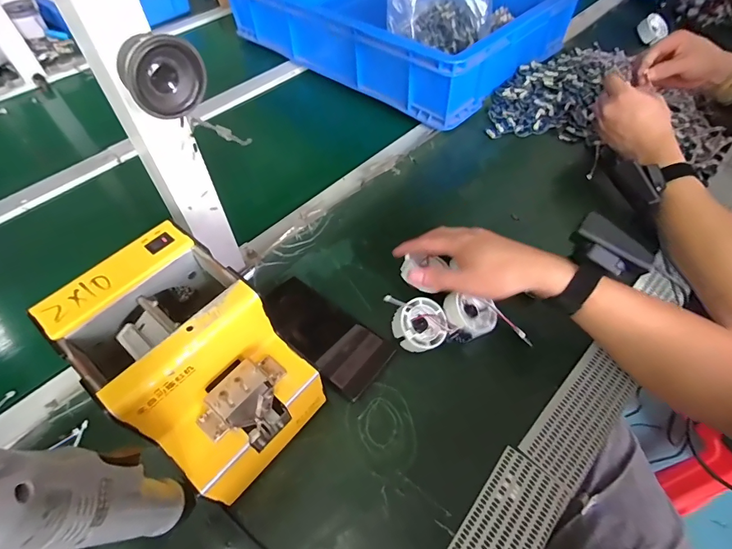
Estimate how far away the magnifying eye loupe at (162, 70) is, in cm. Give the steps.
Opposite edges: (118, 74), (207, 74)
Actual size: about 6.3 cm
Size in pixels = 207 - 118 = 89 px
Focal length: about 400 px
Distance from the camera = focal length * actual size / size in pixels = 400 * 6.3 / 89 = 28.3 cm
